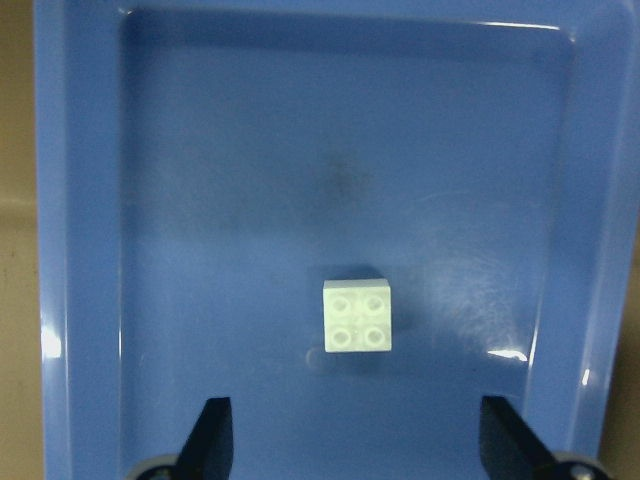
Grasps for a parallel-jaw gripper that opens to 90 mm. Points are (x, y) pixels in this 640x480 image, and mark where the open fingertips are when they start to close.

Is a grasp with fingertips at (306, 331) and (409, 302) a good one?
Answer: Yes

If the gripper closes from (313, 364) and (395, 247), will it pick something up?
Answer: Yes

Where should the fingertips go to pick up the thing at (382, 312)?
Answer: [[306, 310], [407, 308]]

